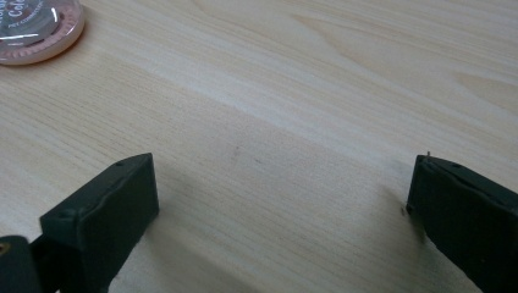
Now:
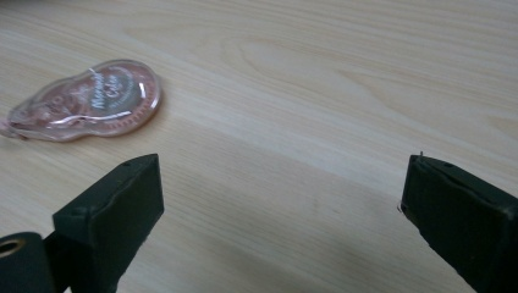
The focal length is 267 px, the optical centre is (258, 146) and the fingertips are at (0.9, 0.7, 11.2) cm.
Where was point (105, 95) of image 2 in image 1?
[6, 14]
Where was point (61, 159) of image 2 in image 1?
out of view
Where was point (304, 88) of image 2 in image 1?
[251, 31]
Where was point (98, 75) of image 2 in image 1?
out of view
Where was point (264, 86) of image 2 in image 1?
[206, 25]
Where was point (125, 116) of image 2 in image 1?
[33, 44]
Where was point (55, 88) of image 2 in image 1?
out of view
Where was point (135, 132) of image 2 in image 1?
[44, 63]
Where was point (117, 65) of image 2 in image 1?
out of view
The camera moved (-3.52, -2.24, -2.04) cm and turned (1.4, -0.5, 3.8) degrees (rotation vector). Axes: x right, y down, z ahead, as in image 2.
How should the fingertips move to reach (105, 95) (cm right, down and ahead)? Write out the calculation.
In image 1: (6, 14)
Lens distortion: small
With the camera's turn undone = (6, 14) rotated by (-1.4, 0.5, -3.8) degrees = (5, 40)
Shift in x = 5 - 105 = -100 px
Pixels from centre = 5 - 258 = -253 px
Depth = (focal length × move right - pixels from centre × move ahead) / shift = (267 × (-3.52) - (-253) × (-2.04)) / (-100) = (-939.84 - 516.12) / (-100) = -1455.96 / (-100) = 14.6 cm
Right of the camera = (x - centre x) × depth / focal length = (105 - 258) × 14.6 / 267 = -8.4 cm
Down from the camera = (y - centre y) × depth / focal length = (95 - 146) × 14.6 / 267 = -2.8 cm
Offset = (right, down, depth) - fingertips = (-8.4, -2.8, 14.6) - (0.9, 0.7, 11.2) = (-9.3, -3.5, 3.4) cm
If I closed now, would that point be between the fingertips? no
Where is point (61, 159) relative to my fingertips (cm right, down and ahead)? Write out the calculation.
In image 1: out of view, so can't triangulate
Depth by eye ≈ 14.6 cm
Right of the camera = (x - centre x) × depth / focal length = (61 - 258) × 14.6 / 267 = -10.8 cm
Down from the camera = (y - centre y) × depth / focal length = (159 - 146) × 14.6 / 267 = 0.7 cm
Offset = (right, down, depth) - fingertips = (-10.8, 0.7, 14.6) - (0.9, 0.7, 11.2) = (-11.7, 0.0, 3.4) cm
If I closed now, would that point be between the fingertips? no
